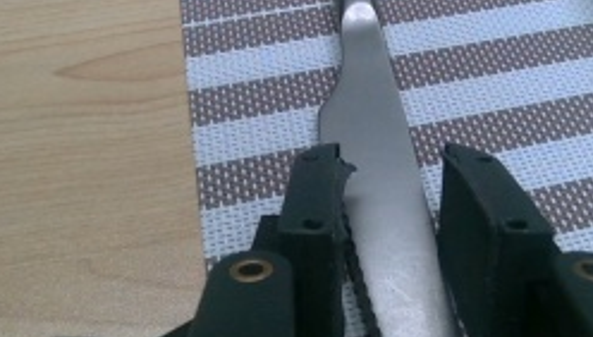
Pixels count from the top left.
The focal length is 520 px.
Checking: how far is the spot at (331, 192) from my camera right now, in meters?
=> 0.082m
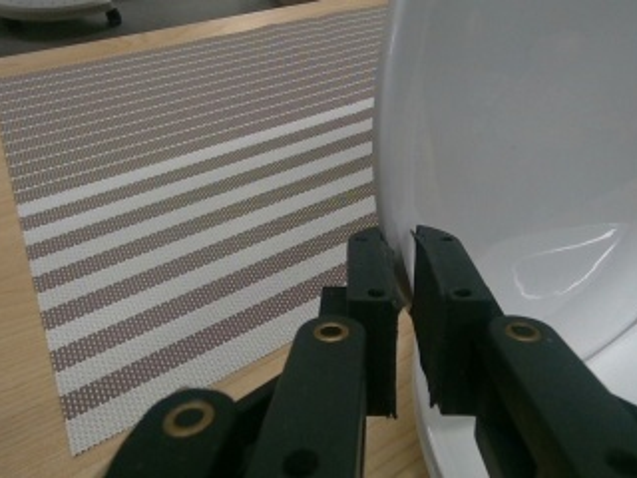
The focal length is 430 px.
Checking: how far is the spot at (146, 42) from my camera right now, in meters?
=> 0.382m
